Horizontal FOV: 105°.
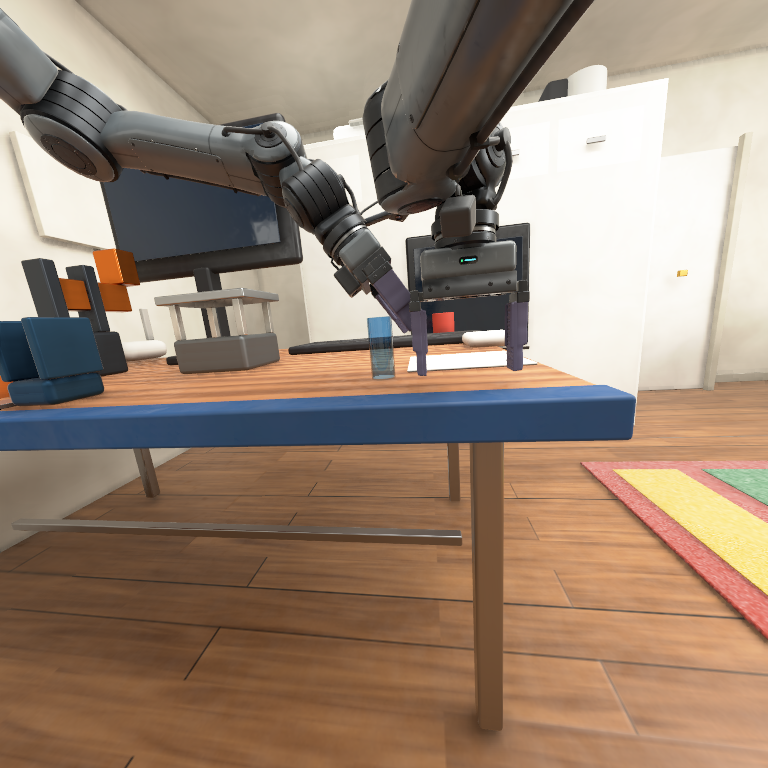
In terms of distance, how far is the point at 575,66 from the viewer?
2347 millimetres

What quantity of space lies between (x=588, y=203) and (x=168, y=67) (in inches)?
117.82

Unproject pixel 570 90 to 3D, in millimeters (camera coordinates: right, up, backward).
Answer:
(1153, 1814, -1813)

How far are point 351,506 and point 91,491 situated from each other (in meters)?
1.448

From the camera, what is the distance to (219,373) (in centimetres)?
66.2

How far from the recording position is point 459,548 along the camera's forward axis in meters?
1.066

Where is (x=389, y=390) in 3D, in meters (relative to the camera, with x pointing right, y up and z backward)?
(0.007, -0.008, -0.361)

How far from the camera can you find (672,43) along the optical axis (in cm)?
220.9

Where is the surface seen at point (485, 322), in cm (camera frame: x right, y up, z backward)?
(67.6, 40.9, -195.3)

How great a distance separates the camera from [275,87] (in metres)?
2.312

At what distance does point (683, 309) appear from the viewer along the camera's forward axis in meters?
2.564

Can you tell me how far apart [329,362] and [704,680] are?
109.1 centimetres

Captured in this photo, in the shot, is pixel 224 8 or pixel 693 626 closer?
pixel 693 626

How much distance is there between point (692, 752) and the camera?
543 mm

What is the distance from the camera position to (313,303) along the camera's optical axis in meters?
2.123

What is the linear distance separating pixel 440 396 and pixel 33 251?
7.032 feet

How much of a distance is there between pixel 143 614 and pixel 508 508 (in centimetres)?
134.0

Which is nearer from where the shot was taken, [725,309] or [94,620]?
[94,620]

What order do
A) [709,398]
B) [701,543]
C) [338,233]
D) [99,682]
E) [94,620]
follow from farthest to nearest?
[709,398] > [701,543] > [94,620] > [99,682] > [338,233]

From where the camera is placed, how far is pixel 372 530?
0.832 metres

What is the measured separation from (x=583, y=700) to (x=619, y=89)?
2.679 meters

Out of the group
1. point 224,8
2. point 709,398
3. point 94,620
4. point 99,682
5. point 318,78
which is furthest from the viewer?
point 709,398

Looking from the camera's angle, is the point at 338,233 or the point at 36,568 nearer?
the point at 338,233
